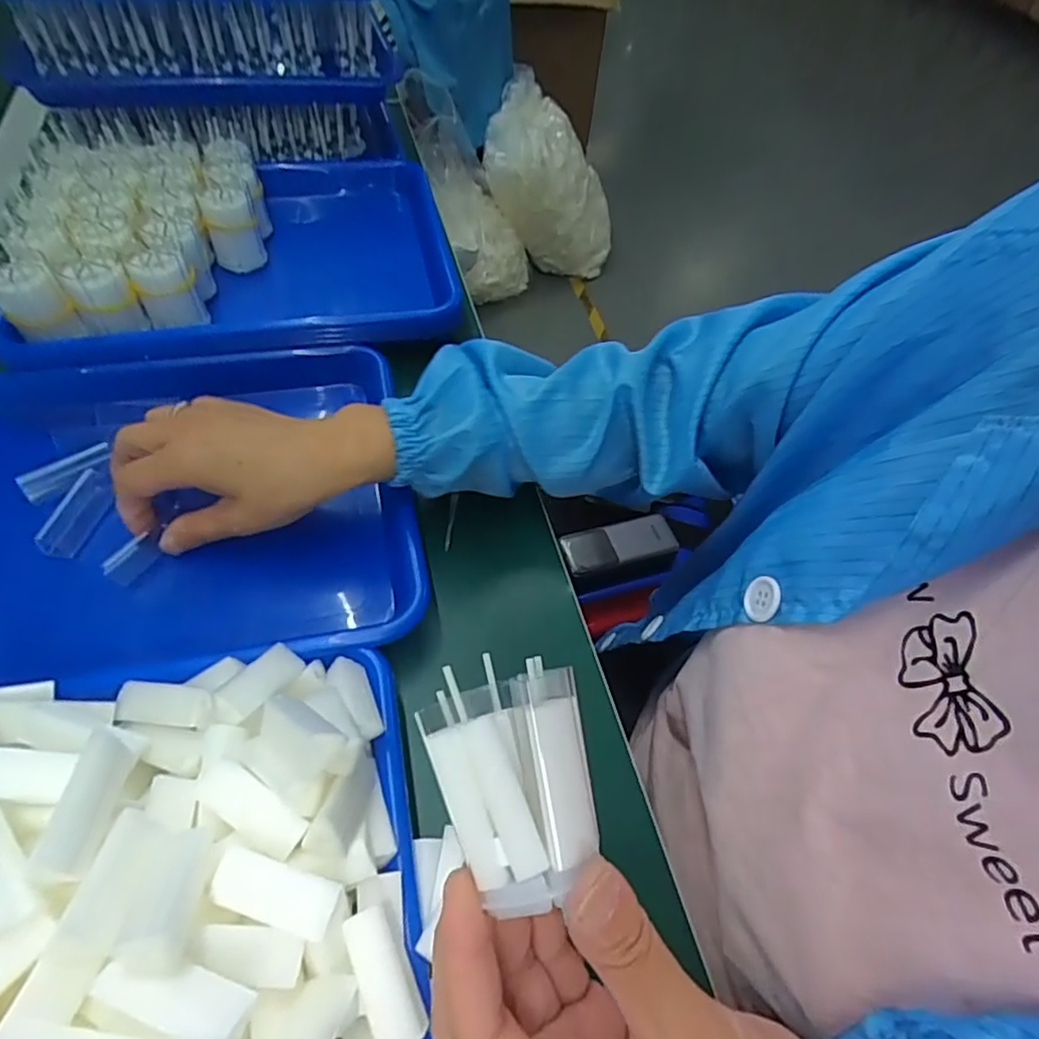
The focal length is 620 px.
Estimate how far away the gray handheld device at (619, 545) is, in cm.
66.3
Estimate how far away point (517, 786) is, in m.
0.18
